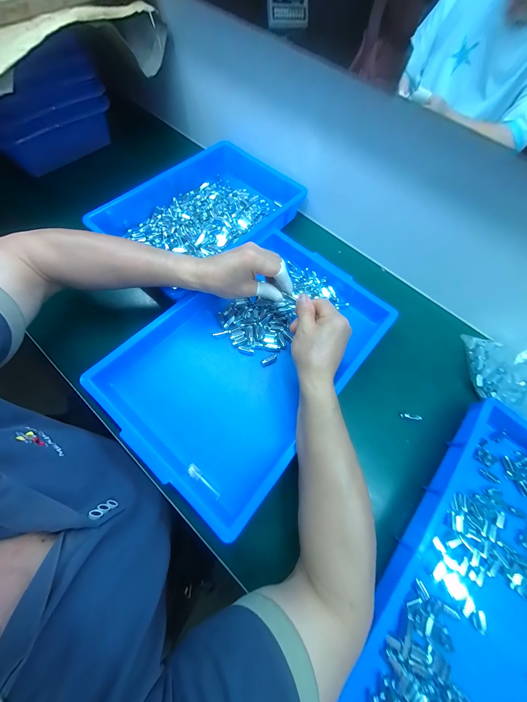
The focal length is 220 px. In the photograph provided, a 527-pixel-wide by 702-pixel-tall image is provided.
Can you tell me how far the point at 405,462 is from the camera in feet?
1.147

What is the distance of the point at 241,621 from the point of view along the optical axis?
7.53 inches

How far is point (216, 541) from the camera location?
299 millimetres

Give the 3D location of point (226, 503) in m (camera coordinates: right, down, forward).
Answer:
(-0.046, 0.192, 0.281)

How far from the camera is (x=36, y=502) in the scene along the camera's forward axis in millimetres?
171

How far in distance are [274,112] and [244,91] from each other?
3.16 inches

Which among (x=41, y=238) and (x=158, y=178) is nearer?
(x=41, y=238)

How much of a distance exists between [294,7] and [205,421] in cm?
231.3

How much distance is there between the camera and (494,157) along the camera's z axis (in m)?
0.356

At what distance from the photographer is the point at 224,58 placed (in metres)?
0.439

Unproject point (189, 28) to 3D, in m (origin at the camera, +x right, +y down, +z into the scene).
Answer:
(-0.142, -0.622, 0.431)

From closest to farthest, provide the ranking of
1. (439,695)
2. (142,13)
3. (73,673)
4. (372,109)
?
(73,673), (439,695), (372,109), (142,13)

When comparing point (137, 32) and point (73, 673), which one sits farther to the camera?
point (137, 32)

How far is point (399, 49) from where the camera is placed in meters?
0.310

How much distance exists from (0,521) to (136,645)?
0.130 m

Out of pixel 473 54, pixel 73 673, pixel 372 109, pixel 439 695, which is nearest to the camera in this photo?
pixel 73 673

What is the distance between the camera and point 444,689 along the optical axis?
0.247 metres

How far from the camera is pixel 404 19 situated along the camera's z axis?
0.286 m

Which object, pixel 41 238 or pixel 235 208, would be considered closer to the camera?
pixel 41 238

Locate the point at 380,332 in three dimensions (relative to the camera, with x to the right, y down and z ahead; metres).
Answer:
(0.196, -0.031, 0.375)

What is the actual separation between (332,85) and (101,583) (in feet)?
2.145

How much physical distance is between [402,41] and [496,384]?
0.517 m

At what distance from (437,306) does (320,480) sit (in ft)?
1.392
